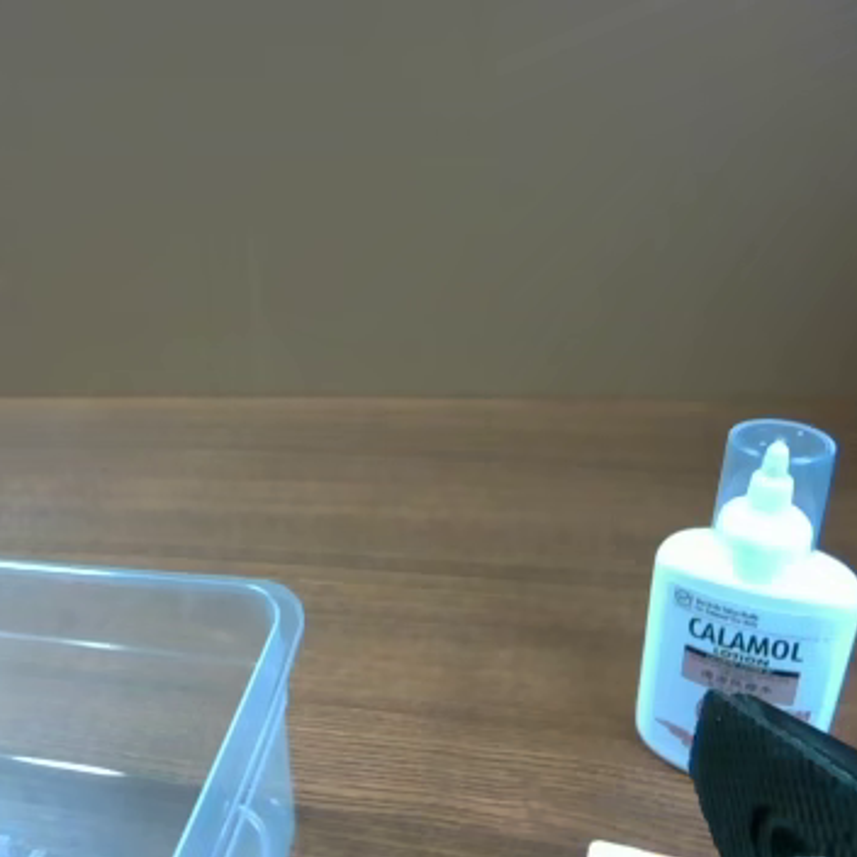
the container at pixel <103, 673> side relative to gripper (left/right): Left.
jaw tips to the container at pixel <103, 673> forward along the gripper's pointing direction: 16.4 cm.
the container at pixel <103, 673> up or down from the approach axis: Down.
